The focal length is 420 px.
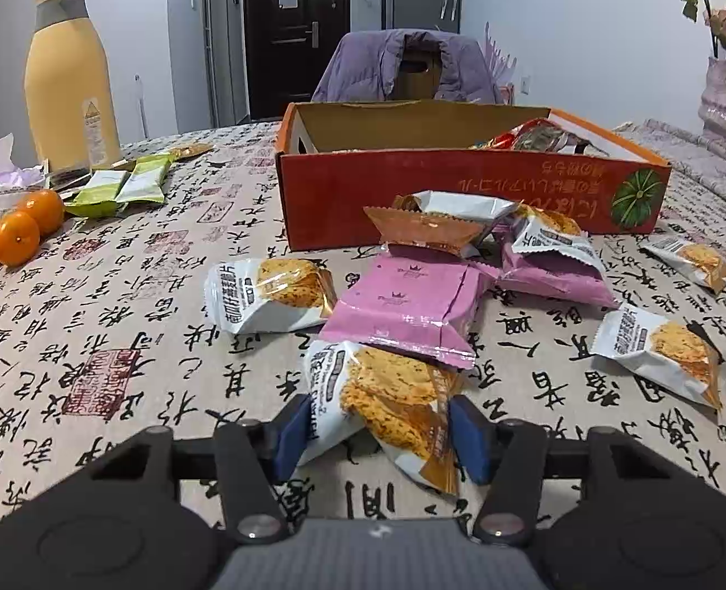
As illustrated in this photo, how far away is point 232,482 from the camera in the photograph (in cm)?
7.1

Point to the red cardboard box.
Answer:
(358, 178)

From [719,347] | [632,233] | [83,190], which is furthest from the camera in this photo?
[83,190]

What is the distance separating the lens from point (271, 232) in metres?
0.32

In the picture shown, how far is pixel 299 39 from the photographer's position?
157.78 inches

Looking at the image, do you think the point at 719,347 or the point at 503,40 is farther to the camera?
the point at 503,40

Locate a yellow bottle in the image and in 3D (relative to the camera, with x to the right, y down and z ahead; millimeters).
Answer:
[72, 83], at (-404, -292, 412)

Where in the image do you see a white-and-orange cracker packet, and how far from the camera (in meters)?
(392, 400), 0.140 meters

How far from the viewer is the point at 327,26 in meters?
3.96

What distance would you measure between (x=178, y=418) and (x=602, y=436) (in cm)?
16.5

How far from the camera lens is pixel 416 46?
109.3 centimetres

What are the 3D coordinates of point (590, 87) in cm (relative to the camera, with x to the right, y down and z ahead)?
(82.9, -77.4, 122.7)

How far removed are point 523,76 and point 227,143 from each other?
1.77m

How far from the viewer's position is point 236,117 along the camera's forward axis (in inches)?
157.79

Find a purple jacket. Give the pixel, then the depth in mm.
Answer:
[361,68], 1126 mm

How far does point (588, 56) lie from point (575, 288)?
1497 millimetres

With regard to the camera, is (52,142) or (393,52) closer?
(52,142)

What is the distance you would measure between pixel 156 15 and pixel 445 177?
2.79m

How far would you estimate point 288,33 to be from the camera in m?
3.95

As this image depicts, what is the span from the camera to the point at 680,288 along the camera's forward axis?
9.71 inches

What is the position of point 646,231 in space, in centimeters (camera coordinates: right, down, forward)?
(25.9, -6.0, 31.5)
